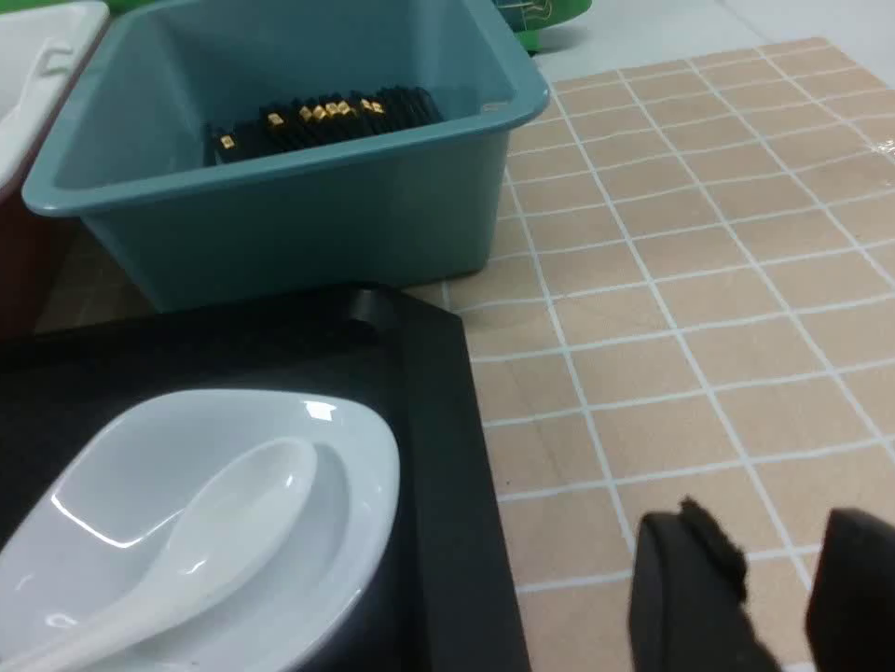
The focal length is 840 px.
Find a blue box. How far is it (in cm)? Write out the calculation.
Pixel: (311, 215)
Edges: (41, 155), (505, 155)
Size in pixels = 505 - 41 = 464 px
True size ≈ 21.1 cm
Depth = focal length × true size / size in pixels = 840 × 21.1 / 464 = 38.2 cm
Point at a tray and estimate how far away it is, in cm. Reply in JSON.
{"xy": [442, 468], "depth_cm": 28.4}
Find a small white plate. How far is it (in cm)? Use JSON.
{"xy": [106, 485], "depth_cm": 30.8}
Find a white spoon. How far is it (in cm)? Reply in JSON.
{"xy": [199, 551], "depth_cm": 28.0}
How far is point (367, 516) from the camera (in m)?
0.28
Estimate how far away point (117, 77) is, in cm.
48.1
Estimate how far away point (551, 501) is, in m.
0.31
